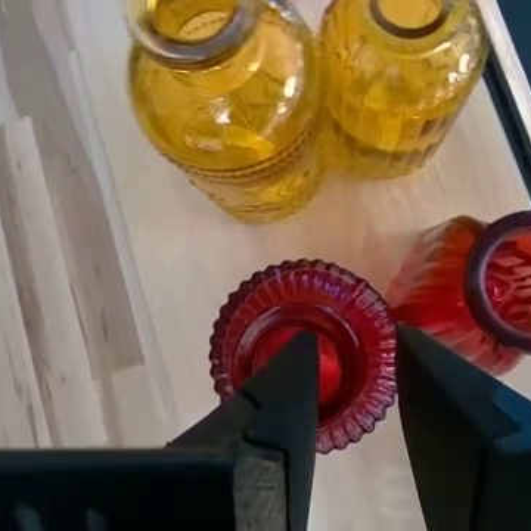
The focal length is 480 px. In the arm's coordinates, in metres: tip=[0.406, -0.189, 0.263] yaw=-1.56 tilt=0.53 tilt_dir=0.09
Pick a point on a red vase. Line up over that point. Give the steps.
Red vase: at (475, 275)
Going straight down, the gripper lands at: (358, 348)
Offset right in the picture ≈ 0.032 m
Offset up in the picture ≈ 0.019 m
Picture right, in the arm's axes = (cos(yaw), sin(yaw)) = (cos(-1.56), sin(-1.56)) = (0.011, -1.000)
Picture up, in the arm's axes = (-sin(yaw), cos(yaw)) = (1.000, 0.011)
Move = offset right · picture right + offset up · picture up = 0.032 · (0.011, -1.000) + 0.019 · (1.000, 0.011) = (0.019, -0.032) m
Target = tip + move = (0.406, -0.189) + (0.019, -0.032) = (0.425, -0.221) m
Length of the move = √(0.019² + (-0.032)²) = 0.037 m
Lined up before the move (within 0.02 m)? 0.037 ≥ 0.02, so no
